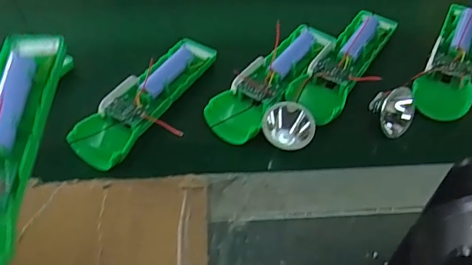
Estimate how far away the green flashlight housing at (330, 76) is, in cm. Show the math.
Opposite edges: (395, 21), (315, 121)
Physical size ≈ 12.0 cm
Size in pixels = √((395 − 315)² + (121 − 21)²) = 128 px
Focal length ≈ 470 px
Depth = focal length × physical size / size in pixels = 470 × 12.0 / 128 = 44.1 cm
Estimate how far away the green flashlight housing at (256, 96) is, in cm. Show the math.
Opposite edges: (215, 134), (328, 34)
Physical size ≈ 13.9 cm
Size in pixels = √((328 − 215)² + (134 − 34)²) = 151 px
Depth = focal length × physical size / size in pixels = 470 × 13.9 / 151 = 43.3 cm
